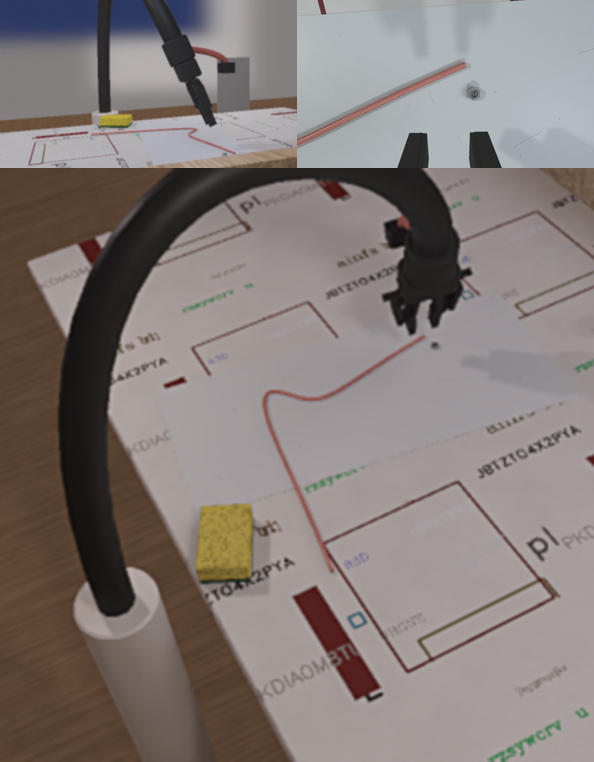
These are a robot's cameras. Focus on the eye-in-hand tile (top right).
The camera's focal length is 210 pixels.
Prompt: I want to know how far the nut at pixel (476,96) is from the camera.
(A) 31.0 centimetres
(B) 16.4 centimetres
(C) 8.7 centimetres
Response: (B) 16.4 centimetres

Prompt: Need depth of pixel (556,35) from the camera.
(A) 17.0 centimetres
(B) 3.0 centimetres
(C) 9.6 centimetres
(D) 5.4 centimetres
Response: (A) 17.0 centimetres

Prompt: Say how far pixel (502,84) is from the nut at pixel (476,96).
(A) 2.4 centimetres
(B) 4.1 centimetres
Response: (A) 2.4 centimetres

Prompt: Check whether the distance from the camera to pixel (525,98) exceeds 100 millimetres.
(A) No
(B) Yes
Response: (B) Yes

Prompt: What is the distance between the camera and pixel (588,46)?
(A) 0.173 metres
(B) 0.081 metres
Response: (A) 0.173 metres

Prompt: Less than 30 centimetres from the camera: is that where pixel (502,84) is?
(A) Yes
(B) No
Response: (A) Yes

